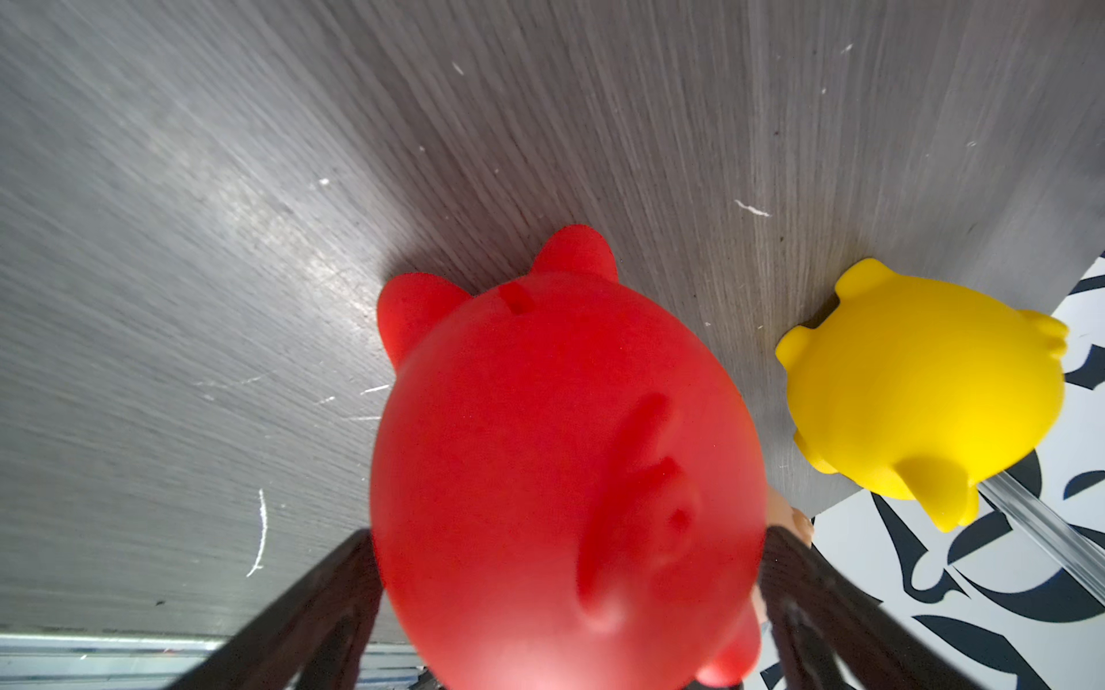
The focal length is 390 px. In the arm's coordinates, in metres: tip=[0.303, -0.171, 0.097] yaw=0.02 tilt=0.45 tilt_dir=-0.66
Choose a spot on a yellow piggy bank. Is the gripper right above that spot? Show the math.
Yellow piggy bank: at (926, 375)
Where the gripper would land: (487, 324)
Error right in the picture ~ 0.183 m
Error up in the picture ~ -0.033 m
Picture right, in the arm's axes = (cos(yaw), sin(yaw)) = (cos(0.02), sin(0.02)) = (1.000, 0.020)
Picture up, in the arm's axes = (-sin(yaw), cos(yaw)) = (-0.020, 1.000)
Move = error right * picture right + error up * picture up = 0.183 * (1.000, 0.020) + (-0.033) * (-0.020, 1.000) = (0.184, -0.029) m
Goal = tip + move = (0.303, -0.171) + (0.184, -0.029) = (0.487, -0.200) m
Distance to move = sqrt(0.184**2 + (-0.029)**2) = 0.186 m
Lined up (within 0.02 m)? 0.186 >= 0.02, so no
